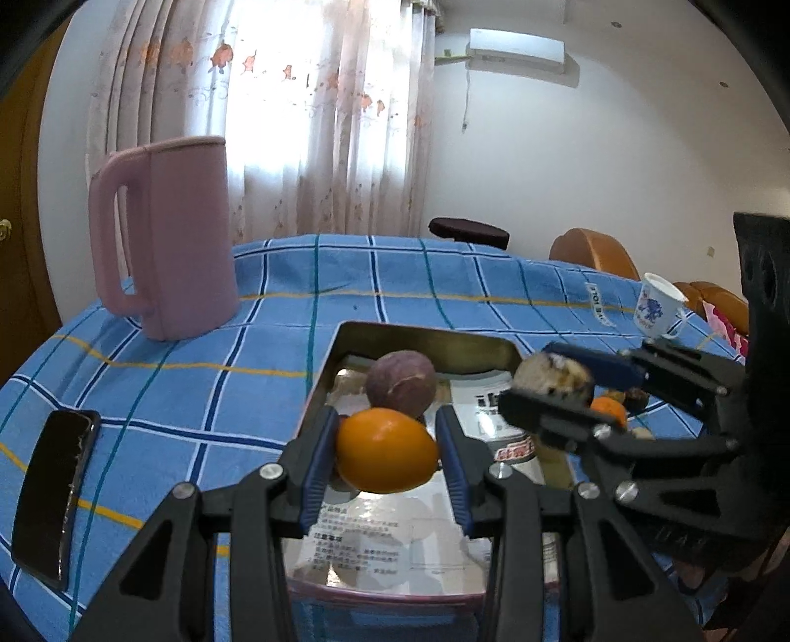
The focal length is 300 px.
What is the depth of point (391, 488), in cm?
10.1
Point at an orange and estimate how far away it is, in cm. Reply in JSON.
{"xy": [385, 451], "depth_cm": 10.0}
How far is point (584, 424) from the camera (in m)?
0.092
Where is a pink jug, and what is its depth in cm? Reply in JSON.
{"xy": [185, 295], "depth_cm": 26.6}
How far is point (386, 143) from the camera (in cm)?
177.0
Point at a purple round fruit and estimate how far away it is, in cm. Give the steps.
Pixel: (401, 382)
Edges: (368, 372), (436, 389)
Size in pixels = √((436 - 368)² + (389 - 372)²) = 70 px
Actual size ≈ 4.7 cm
Depth = focal length × actual size / size in pixels = 300 × 4.7 / 70 = 20.1 cm
